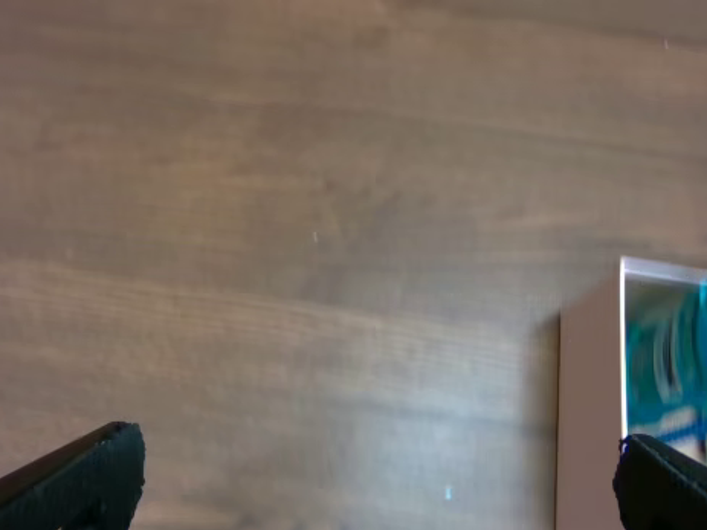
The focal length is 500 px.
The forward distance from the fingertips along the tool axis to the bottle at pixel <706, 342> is 17 cm.
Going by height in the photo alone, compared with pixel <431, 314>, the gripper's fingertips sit lower.
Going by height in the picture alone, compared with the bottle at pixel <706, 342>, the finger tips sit lower.
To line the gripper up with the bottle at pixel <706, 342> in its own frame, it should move 19 cm right and 9 cm down.
